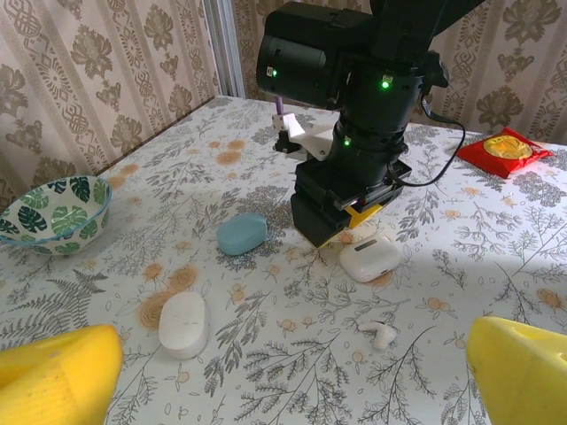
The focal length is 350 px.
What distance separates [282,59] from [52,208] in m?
0.364

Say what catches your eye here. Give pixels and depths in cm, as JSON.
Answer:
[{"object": "tiny white earbud", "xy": [381, 334], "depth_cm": 29.4}, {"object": "pale-blue pebble case", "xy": [241, 234], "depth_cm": 38.4}, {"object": "red packet", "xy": [502, 148], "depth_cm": 48.6}, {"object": "white charging case", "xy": [371, 258], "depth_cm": 35.1}, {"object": "white pebble case", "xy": [183, 324], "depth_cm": 29.9}]

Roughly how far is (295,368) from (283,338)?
0.098 ft

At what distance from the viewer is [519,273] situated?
0.346m

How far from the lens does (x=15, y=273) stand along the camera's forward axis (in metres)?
0.397

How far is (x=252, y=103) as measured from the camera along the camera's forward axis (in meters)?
0.713

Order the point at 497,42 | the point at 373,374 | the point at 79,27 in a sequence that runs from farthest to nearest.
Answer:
the point at 497,42 > the point at 79,27 > the point at 373,374

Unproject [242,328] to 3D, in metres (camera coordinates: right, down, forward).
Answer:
(-0.041, 0.108, 0.322)

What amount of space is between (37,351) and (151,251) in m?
0.353

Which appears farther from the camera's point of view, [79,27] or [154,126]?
[154,126]

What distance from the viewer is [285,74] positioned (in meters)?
0.263

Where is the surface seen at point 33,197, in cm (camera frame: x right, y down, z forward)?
(-31.5, -2.0, 42.4)

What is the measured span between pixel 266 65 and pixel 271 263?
0.674 ft

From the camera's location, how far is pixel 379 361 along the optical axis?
28.9 centimetres

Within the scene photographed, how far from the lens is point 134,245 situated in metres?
0.417

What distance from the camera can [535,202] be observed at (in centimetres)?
42.3

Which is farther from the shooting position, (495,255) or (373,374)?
(495,255)

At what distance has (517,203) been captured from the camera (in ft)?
1.390
